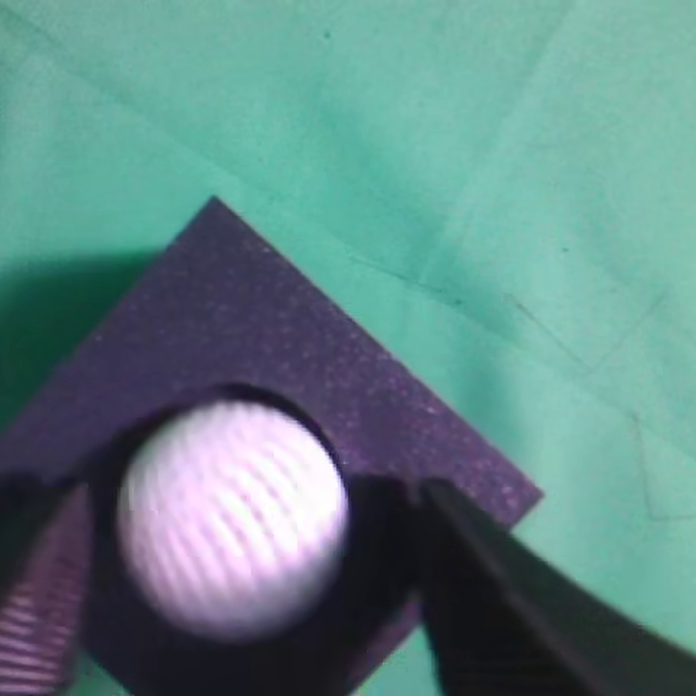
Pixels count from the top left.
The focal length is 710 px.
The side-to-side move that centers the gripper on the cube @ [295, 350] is 0.9 centimetres right.
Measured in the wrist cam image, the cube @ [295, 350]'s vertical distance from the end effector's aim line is 1.5 centimetres up.
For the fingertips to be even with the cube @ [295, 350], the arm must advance 1.6 centimetres.
